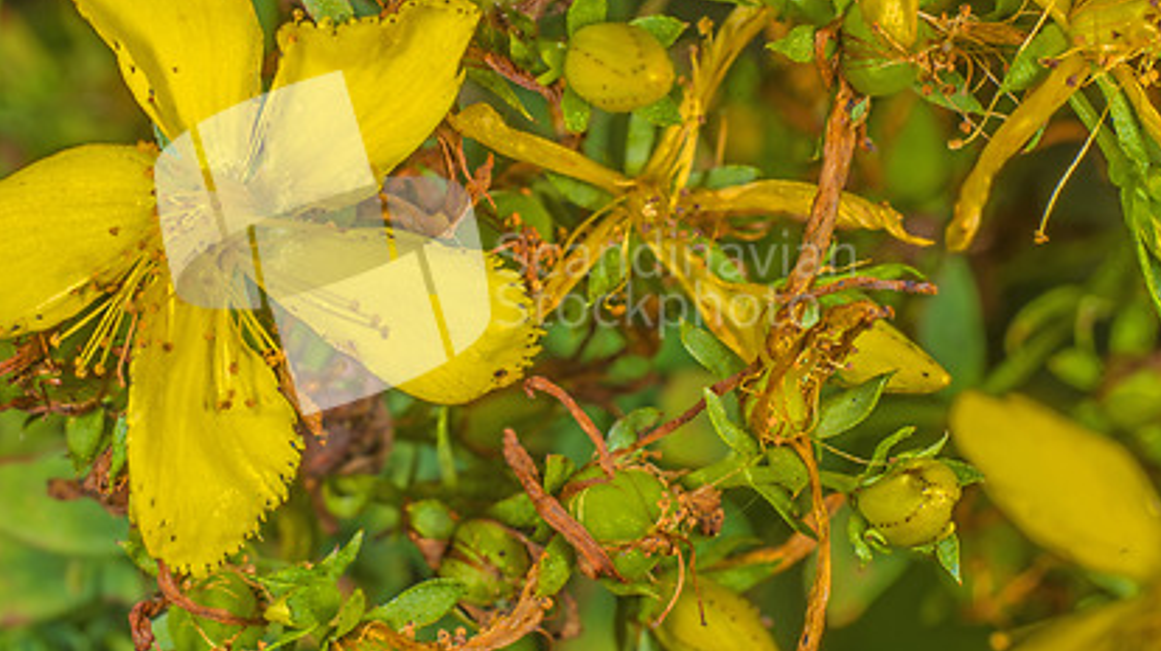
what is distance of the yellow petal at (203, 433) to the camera Around 7 cm.
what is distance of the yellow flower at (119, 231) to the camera Around 7 cm.
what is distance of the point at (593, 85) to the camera Around 7 cm.
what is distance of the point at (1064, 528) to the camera Around 8 cm.
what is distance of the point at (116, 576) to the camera Around 8 cm.
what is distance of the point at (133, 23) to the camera Around 7 cm.
